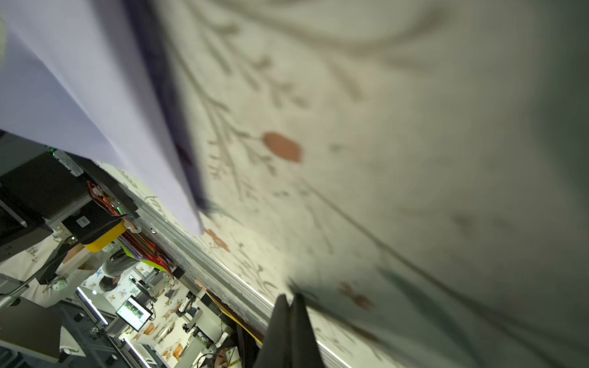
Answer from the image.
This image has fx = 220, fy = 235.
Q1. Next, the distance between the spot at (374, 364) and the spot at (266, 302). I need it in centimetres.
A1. 8.2 cm

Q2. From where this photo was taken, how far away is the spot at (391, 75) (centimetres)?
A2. 2.3 cm

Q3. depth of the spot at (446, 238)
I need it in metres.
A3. 0.032 m

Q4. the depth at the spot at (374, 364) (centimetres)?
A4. 9.5 cm

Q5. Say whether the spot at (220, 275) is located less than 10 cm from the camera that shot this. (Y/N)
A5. N

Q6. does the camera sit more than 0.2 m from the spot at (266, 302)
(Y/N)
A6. N

